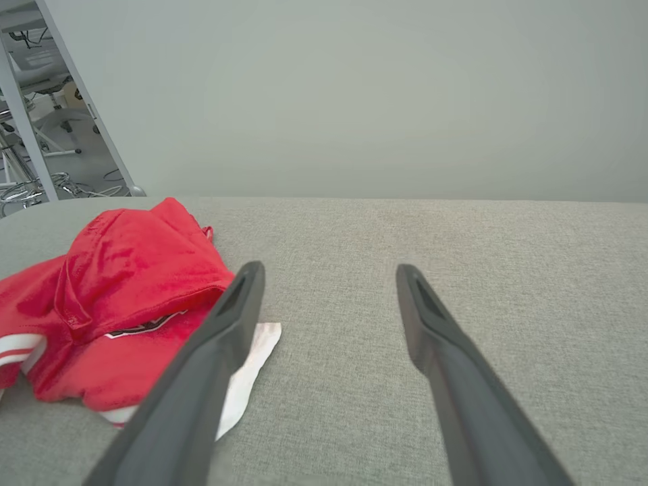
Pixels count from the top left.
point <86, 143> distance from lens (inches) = 92.1
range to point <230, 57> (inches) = 22.4
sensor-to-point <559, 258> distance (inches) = 11.6
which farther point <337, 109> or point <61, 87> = point <61, 87>
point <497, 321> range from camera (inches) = 9.7
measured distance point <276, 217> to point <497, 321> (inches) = 10.5
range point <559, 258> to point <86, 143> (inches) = 114.9
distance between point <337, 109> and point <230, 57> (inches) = 8.2
